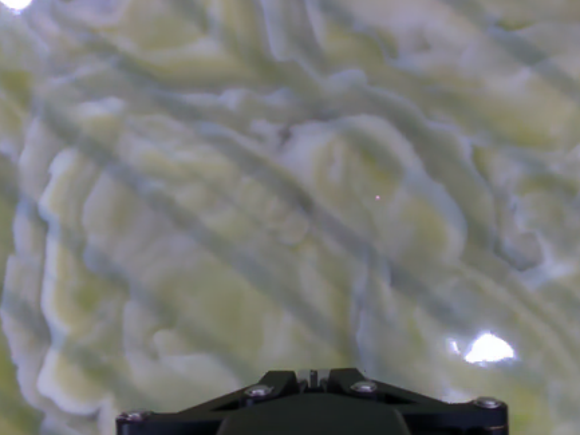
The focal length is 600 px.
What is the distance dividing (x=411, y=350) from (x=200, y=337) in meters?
0.099

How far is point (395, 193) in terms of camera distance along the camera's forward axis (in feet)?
0.923

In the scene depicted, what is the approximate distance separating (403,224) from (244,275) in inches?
3.09

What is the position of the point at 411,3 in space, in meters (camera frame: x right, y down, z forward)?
(0.056, -0.099, 0.280)

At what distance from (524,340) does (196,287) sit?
0.511ft

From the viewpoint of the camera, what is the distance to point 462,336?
11.05 inches

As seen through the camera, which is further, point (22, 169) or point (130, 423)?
point (22, 169)

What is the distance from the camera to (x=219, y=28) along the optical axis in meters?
0.284

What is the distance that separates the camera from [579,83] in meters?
0.277

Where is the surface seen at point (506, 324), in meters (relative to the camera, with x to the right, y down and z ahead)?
(0.102, 0.050, 0.280)

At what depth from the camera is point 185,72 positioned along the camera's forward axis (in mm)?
285

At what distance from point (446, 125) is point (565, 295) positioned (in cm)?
9.7

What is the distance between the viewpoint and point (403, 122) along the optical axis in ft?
0.921

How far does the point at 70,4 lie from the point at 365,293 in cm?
19.1

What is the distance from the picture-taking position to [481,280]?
0.919 ft

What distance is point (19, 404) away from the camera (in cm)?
28.8

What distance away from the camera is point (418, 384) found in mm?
281

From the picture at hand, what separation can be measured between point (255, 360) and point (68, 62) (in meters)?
0.163

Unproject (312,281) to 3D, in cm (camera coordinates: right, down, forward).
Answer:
(1.1, 3.0, 28.3)

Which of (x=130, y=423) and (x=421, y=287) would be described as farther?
(x=421, y=287)

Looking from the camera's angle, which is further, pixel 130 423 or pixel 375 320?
pixel 375 320
